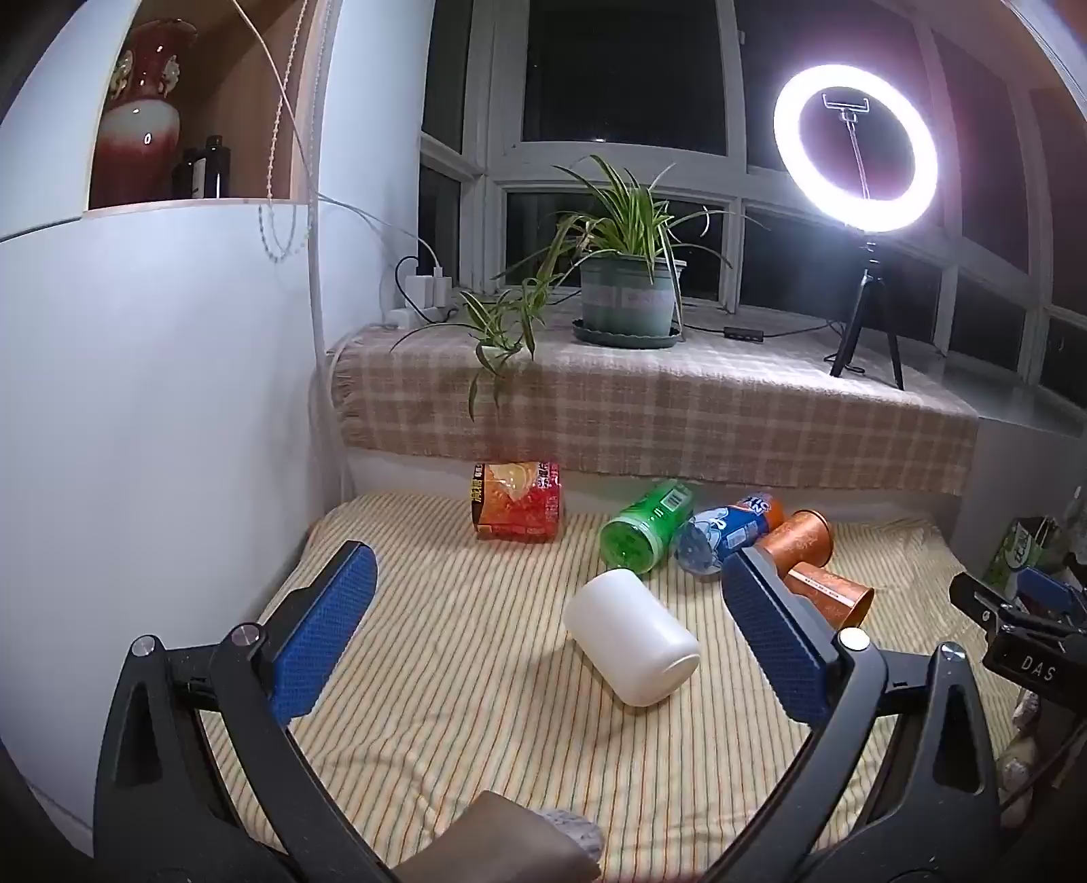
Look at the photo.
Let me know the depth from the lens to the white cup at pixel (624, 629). The depth is 0.274 m.
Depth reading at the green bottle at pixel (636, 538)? 0.395 m from the camera.
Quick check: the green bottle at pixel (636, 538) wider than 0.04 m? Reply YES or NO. YES
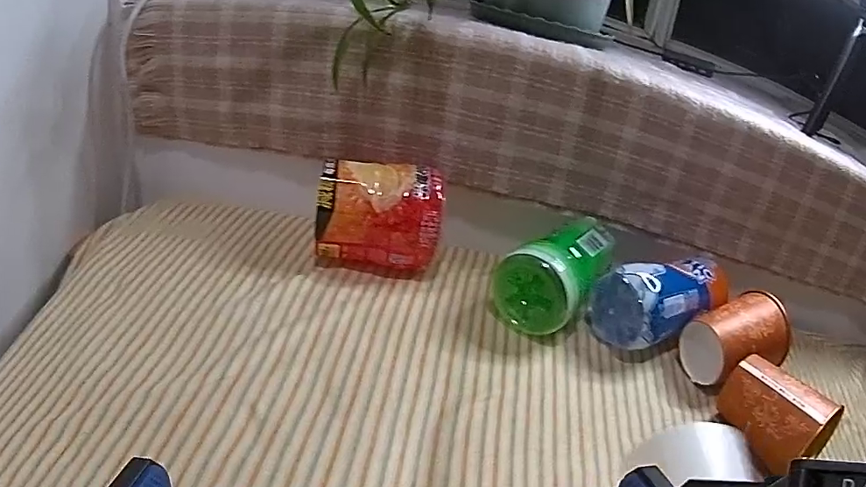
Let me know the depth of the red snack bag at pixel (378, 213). The depth is 0.398 m.
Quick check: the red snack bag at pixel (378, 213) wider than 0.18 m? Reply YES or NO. NO
